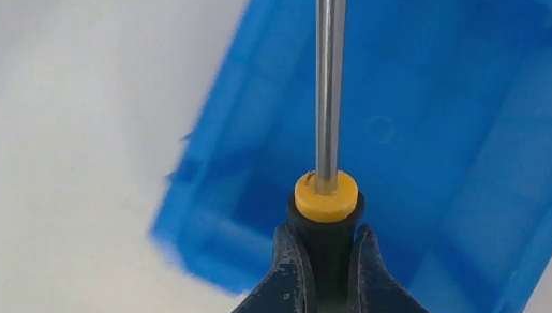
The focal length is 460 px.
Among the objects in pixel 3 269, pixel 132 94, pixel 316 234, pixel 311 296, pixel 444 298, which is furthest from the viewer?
pixel 3 269

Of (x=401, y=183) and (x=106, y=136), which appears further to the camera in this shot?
(x=106, y=136)

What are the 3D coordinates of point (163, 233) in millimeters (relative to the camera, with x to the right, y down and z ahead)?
(-48, 33, 206)

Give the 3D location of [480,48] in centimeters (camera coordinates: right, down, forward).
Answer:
(12.3, -6.5, 26.7)

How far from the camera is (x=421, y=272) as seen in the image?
0.276 metres

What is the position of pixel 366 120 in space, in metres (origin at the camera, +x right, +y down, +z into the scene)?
(0.056, -0.022, 0.280)

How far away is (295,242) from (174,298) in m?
0.221

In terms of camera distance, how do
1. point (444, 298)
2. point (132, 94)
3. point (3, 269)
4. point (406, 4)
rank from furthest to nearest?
point (3, 269)
point (132, 94)
point (406, 4)
point (444, 298)

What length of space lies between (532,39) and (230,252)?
21.8 centimetres

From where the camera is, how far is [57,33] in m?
0.304

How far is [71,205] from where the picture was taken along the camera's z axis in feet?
1.037

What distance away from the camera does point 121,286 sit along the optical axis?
12.53 inches

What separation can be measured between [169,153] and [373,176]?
12.9 cm

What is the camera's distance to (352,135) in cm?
28.3

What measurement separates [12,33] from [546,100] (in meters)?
0.310

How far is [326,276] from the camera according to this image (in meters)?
0.099

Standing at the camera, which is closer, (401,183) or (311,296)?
(311,296)

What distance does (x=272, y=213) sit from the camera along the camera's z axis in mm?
297

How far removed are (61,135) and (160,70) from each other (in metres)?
0.076

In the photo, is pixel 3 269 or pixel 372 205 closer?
pixel 372 205

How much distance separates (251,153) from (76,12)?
0.441 ft

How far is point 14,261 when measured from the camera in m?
0.326

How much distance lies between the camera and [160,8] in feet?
0.960
